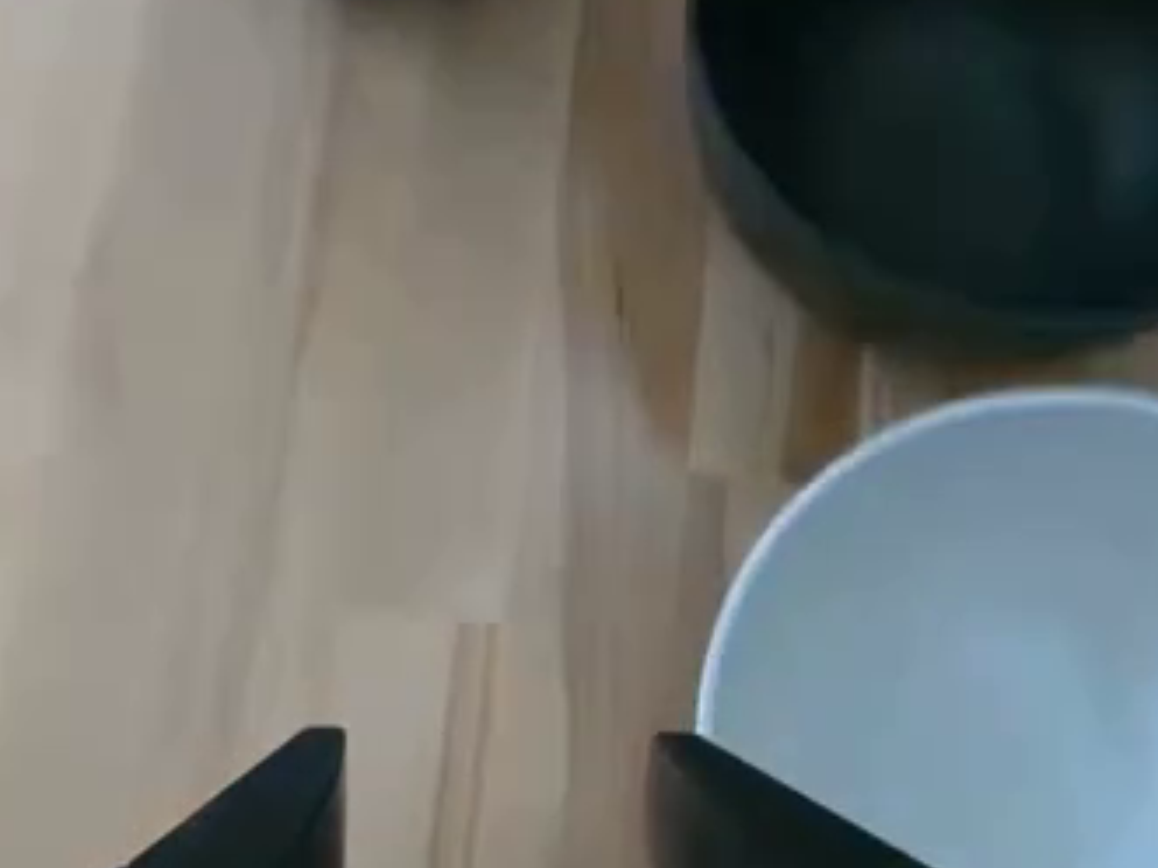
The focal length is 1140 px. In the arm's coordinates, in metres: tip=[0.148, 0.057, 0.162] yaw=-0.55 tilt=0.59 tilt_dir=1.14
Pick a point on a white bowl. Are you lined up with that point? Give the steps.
White bowl: pixel (1100, 652)
Where the gripper would land: (517, 838)
Offset right in the image: about 0.139 m
Offset up in the image: about 0.042 m
Image right, in the arm's axes = (cos(yaw), sin(yaw)) = (cos(-0.55), sin(-0.55)) = (0.853, -0.523)
Image up, in the arm's axes = (-sin(yaw), cos(yaw)) = (0.523, 0.853)
Move = offset right * image right + offset up * image up = 0.139 * (0.853, -0.523) + 0.042 * (0.523, 0.853) = (0.141, -0.037) m
Goal = tip + move = (0.148, 0.057) + (0.141, -0.037) = (0.289, 0.020) m
Length of the move = sqrt(0.141^2 + (-0.037)^2) = 0.146 m
Lined up (within 0.02 m)? 0.146 >= 0.02, so no
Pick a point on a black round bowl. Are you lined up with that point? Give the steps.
Black round bowl: pixel (1040, 141)
Where the gripper would land: (517, 838)
Offset right in the image: about 0.145 m
Offset up in the image: about 0.181 m
Image right, in the arm's axes = (cos(yaw), sin(yaw)) = (cos(-0.55), sin(-0.55)) = (0.853, -0.523)
Image up, in the arm's axes = (-sin(yaw), cos(yaw)) = (0.523, 0.853)
Move = offset right * image right + offset up * image up = 0.145 * (0.853, -0.523) + 0.181 * (0.523, 0.853) = (0.218, 0.079) m
Goal = tip + move = (0.148, 0.057) + (0.218, 0.079) = (0.366, 0.136) m
Length of the move = sqrt(0.218^2 + 0.079^2) = 0.232 m
Lined up (within 0.02 m)? 0.232 >= 0.02, so no
